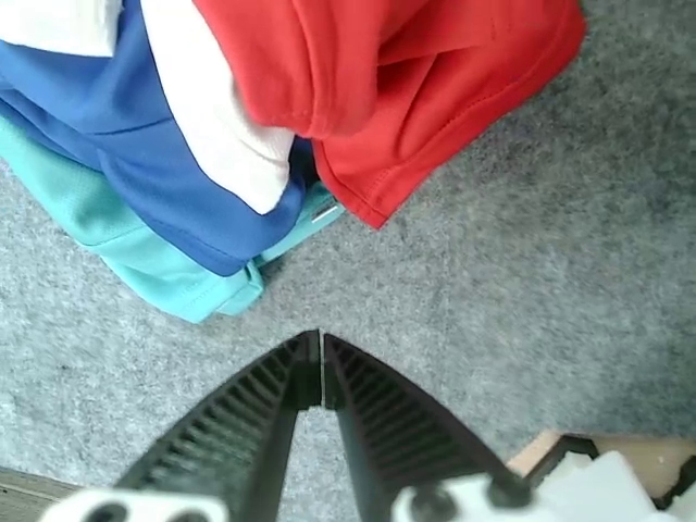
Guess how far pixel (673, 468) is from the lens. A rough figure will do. 0.23 m
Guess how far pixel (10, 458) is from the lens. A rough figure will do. 0.32 m
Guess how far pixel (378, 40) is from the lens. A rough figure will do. 0.11 m
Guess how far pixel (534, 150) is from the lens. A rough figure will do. 0.22 m
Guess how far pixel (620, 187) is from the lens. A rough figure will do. 0.21 m
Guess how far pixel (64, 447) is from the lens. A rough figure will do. 0.31 m
